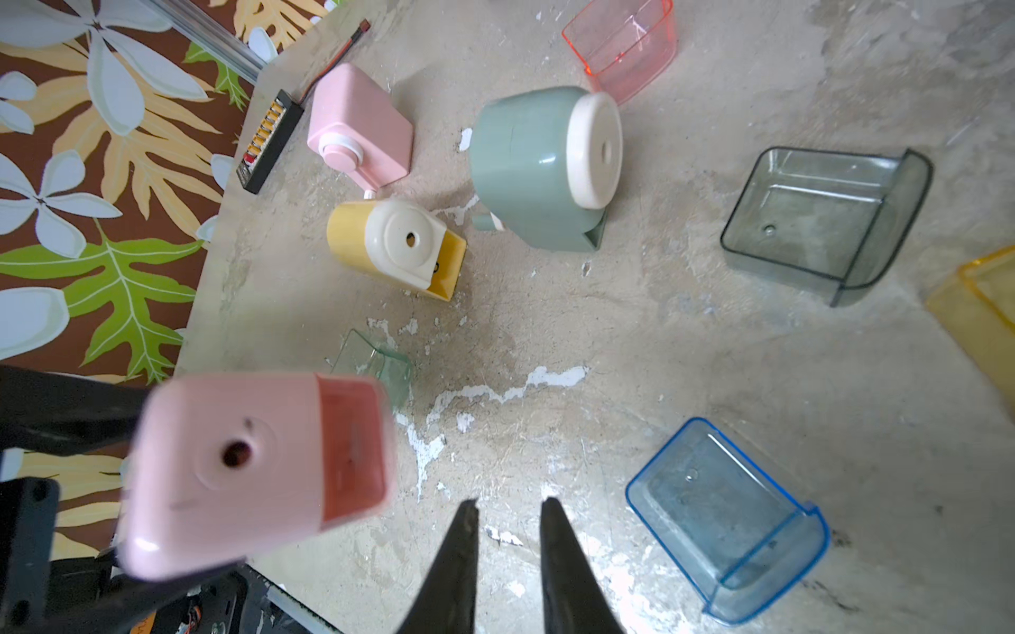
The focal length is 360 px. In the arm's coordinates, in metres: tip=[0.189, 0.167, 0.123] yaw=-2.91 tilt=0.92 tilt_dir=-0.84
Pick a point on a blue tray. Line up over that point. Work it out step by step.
Blue tray: pixel (745, 540)
Going straight down, the gripper lands at: (624, 480)
Gap right in the image ≈ 0.051 m
Gap up in the image ≈ -0.020 m
Image right, in the arm's axes = (cos(yaw), sin(yaw)) = (cos(-2.91), sin(-2.91)) = (-0.973, -0.230)
Image up, in the arm's axes = (-sin(yaw), cos(yaw)) = (0.230, -0.973)
Move = gap right * image right + gap up * image up = 0.051 * (-0.973, -0.230) + (-0.020) * (0.230, -0.973) = (-0.054, 0.008) m
Goal = tip + move = (0.189, 0.167) + (-0.054, 0.008) = (0.135, 0.175) m
Distance to move = sqrt((-0.054)^2 + 0.008^2) = 0.055 m
Lined up already (within 0.02 m)? 0.055 >= 0.02, so no
